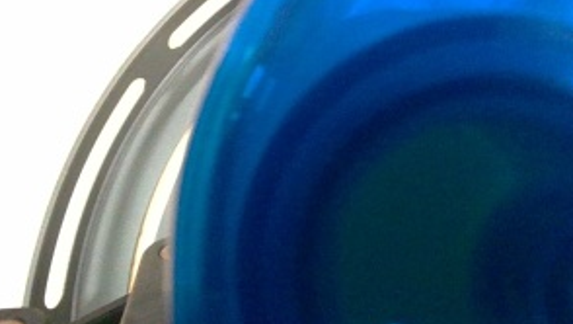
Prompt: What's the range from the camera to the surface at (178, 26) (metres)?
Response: Estimated at 0.204 metres.

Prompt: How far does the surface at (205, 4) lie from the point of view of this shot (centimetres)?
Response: 21.5 centimetres, roughly.

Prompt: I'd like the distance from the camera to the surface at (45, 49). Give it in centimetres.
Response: About 23.7 centimetres.

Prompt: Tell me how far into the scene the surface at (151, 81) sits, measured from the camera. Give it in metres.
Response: About 0.215 metres from the camera.

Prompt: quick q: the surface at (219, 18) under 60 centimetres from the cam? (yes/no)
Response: yes

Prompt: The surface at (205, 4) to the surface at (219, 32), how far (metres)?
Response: It's about 0.016 metres.

